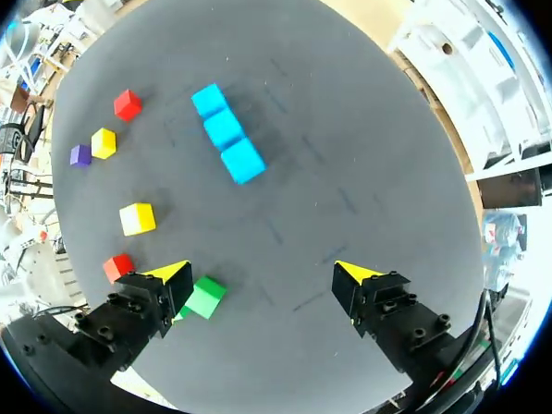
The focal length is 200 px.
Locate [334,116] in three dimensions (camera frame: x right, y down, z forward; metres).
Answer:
(0.068, -0.104, 0.203)

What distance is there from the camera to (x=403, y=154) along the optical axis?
202 millimetres

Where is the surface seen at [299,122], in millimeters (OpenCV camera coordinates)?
(26, -94, 203)

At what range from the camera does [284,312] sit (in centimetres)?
20.1

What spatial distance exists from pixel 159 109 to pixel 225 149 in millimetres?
132

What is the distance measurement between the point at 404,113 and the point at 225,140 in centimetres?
23.6

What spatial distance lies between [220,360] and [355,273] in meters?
0.243

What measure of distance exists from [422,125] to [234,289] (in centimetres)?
32.7

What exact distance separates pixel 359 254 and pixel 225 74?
10.84 inches

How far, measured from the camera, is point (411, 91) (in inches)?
7.99

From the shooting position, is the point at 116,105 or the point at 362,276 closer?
the point at 362,276

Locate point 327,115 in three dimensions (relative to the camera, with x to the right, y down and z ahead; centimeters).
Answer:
(6.1, -10.4, 20.3)

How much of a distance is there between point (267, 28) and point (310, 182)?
0.826 feet

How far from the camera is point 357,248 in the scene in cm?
20.1

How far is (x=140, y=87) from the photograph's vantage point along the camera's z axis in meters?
0.205

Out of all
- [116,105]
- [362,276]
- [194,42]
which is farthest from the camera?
[194,42]

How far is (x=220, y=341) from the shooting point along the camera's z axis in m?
0.200

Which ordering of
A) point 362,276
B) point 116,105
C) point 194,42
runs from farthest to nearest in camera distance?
point 194,42 → point 116,105 → point 362,276

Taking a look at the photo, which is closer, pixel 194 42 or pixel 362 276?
pixel 362 276

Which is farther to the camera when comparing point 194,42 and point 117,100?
point 194,42

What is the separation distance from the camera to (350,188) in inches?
7.96

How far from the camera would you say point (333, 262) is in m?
0.201

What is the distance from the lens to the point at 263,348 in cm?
20.1
